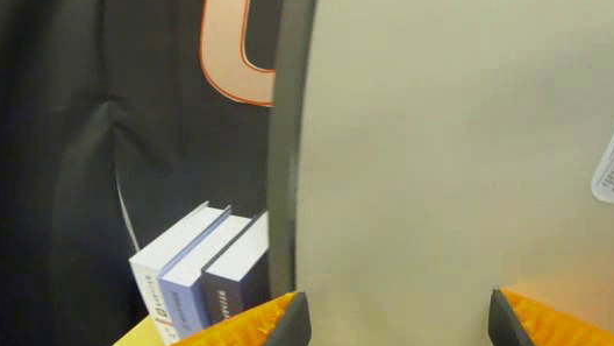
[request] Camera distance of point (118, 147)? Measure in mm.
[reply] 810
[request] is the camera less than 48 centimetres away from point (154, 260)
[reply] Yep
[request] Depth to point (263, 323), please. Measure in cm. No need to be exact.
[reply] 13
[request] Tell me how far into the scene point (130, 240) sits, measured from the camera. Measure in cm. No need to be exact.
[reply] 89
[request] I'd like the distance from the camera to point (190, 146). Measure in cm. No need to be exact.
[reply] 82
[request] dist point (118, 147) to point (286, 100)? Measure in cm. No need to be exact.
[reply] 75
